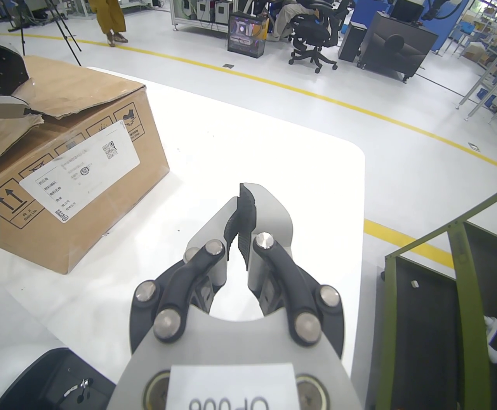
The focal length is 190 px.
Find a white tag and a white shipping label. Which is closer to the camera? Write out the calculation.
White tag: pixel (231, 384), depth ≈ 4.4 cm
White shipping label: pixel (79, 174), depth ≈ 21.6 cm
Comparison: 4.4 < 21.6
Answer: white tag
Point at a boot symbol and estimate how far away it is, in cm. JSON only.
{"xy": [129, 115], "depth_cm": 24.4}
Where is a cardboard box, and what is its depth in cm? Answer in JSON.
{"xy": [150, 155], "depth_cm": 30.8}
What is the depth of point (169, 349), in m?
0.052
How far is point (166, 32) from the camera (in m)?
2.837
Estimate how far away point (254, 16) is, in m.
2.291
